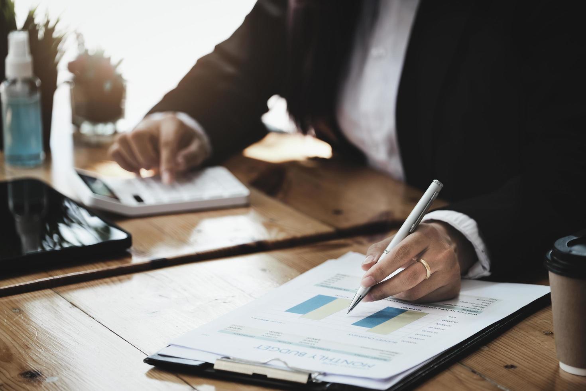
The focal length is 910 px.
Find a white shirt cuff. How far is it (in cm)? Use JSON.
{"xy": [189, 125], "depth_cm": 113.1}
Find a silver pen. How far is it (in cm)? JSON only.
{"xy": [405, 230], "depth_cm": 77.2}
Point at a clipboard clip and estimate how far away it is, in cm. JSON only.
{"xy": [265, 370], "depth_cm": 67.1}
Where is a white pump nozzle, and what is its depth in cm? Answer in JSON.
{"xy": [18, 56], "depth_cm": 107.5}
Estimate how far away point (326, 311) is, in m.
0.745
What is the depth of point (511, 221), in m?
0.846
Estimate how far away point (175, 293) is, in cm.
78.9
